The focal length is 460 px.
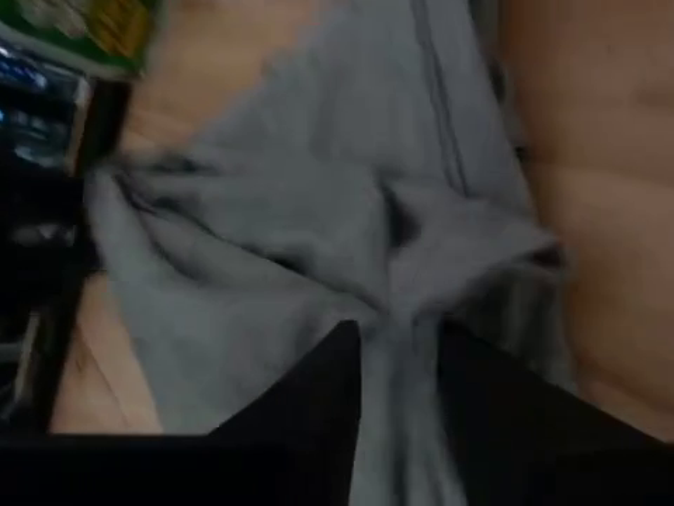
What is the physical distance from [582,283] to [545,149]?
0.044 meters

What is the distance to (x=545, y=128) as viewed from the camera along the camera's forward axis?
0.477 ft

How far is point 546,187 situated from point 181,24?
354 millimetres

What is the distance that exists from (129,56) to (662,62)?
0.409 metres

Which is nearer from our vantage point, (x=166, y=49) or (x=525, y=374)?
(x=525, y=374)

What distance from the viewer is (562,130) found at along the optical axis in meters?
0.142

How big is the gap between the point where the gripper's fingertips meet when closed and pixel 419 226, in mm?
60

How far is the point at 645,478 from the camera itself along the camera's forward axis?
3.9cm

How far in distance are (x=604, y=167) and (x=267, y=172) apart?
0.151 m

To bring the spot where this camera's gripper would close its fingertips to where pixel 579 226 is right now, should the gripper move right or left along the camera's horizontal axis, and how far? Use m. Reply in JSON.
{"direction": "right", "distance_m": 0.057}

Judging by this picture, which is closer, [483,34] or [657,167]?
[657,167]

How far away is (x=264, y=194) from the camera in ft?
0.735

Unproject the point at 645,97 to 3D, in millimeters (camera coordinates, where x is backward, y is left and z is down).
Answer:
(-125, -88, -44)

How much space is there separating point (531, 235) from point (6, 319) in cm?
23.8

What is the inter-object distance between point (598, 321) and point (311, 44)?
6.80 inches

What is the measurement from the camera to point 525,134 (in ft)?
0.494

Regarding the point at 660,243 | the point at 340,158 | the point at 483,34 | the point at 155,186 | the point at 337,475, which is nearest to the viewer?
the point at 337,475

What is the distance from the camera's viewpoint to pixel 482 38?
0.159m

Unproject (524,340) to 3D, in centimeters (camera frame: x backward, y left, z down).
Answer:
(-13.0, -5.5, 2.6)

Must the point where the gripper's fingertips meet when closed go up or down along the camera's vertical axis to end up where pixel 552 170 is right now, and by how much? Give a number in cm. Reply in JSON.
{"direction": "up", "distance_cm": 4.5}

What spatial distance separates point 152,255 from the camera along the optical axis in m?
0.240

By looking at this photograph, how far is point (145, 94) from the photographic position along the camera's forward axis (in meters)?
0.426

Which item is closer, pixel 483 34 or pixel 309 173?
pixel 483 34

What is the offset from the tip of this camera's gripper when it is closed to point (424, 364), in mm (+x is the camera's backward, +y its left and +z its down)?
(-36, -12, 16)

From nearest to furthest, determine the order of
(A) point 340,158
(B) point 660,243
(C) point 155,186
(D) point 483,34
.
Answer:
(B) point 660,243 → (D) point 483,34 → (A) point 340,158 → (C) point 155,186

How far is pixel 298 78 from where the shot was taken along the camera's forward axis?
0.727 feet

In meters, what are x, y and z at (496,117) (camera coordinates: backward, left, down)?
(-0.146, -0.052, -0.044)
